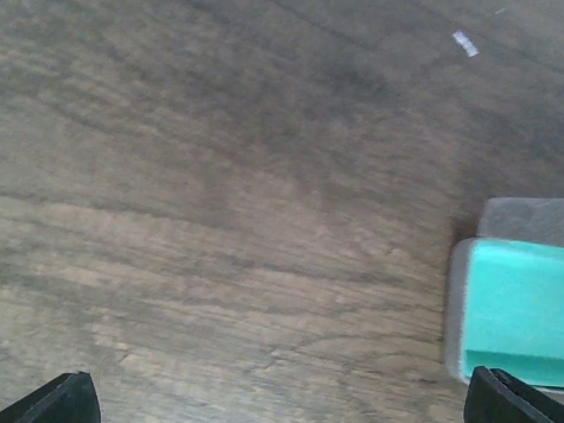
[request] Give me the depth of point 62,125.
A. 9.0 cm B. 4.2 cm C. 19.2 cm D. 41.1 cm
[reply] C
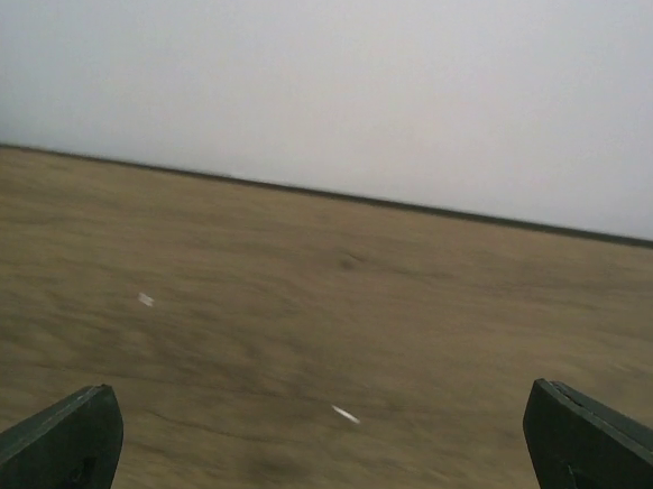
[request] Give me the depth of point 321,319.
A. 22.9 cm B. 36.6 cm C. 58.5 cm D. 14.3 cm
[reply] B
